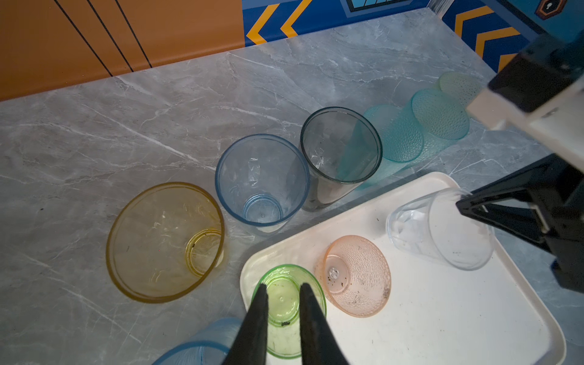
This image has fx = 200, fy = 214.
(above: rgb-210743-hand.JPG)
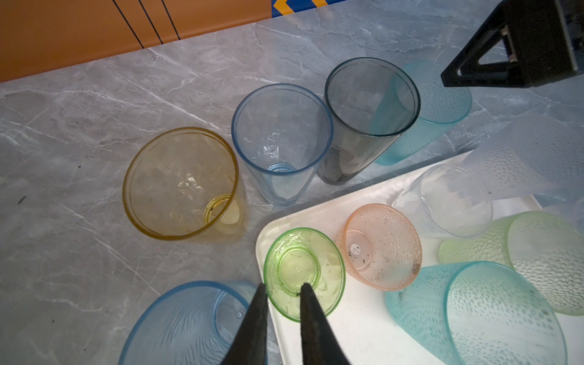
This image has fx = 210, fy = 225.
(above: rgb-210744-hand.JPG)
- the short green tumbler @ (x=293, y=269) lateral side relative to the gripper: Right
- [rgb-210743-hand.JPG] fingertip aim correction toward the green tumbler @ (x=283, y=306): 0.0 cm right, 16.6 cm down
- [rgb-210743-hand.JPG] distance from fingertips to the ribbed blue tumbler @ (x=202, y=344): 8.2 cm
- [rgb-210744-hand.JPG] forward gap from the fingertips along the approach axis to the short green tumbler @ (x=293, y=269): 11.8 cm
